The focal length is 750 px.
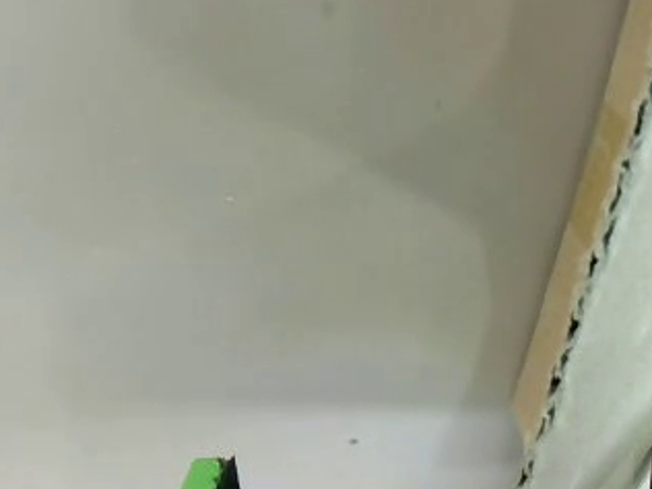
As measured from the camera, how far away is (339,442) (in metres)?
0.32

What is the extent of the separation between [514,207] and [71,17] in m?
0.17

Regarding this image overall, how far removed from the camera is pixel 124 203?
256 millimetres

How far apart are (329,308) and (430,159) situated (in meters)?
0.07

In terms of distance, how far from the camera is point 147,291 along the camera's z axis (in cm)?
27.4

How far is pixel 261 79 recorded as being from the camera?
0.785ft

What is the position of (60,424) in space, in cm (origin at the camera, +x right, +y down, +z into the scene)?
(-11.4, 7.6, 30.2)

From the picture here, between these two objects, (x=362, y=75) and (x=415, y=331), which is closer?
(x=362, y=75)

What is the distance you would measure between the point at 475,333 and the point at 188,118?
0.466ft

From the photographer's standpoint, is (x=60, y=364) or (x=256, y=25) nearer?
(x=256, y=25)

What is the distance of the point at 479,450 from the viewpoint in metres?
0.33

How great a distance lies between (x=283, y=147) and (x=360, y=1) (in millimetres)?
55

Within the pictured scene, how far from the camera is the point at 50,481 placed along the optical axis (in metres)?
0.32

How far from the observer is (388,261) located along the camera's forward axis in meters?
0.28

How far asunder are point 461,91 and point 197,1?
0.09 metres

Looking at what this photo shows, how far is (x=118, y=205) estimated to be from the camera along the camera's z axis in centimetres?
25.6

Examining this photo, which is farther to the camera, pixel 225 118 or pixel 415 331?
pixel 415 331

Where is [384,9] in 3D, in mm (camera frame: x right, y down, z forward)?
(18, -75, 231)

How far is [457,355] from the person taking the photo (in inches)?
11.92

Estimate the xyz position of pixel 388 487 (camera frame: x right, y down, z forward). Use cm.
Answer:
(2.8, 11.4, 33.7)

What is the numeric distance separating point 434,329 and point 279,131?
10.3cm
